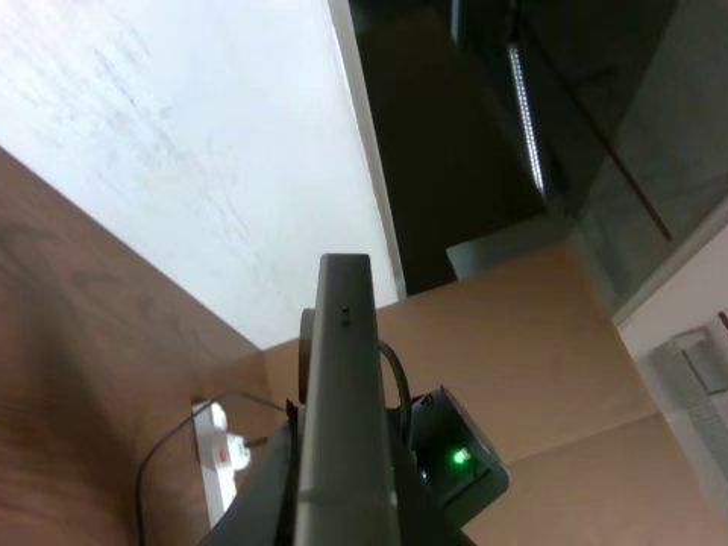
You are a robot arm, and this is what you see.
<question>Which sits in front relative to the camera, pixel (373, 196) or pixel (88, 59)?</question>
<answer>Pixel (88, 59).</answer>
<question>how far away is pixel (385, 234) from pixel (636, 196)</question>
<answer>130.1 centimeters.</answer>
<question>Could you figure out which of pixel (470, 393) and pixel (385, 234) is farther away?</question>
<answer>Pixel (470, 393).</answer>
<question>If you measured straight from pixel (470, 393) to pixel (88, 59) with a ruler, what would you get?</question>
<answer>87.7 centimeters.</answer>
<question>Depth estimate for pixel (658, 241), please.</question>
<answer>177.1 centimeters.</answer>
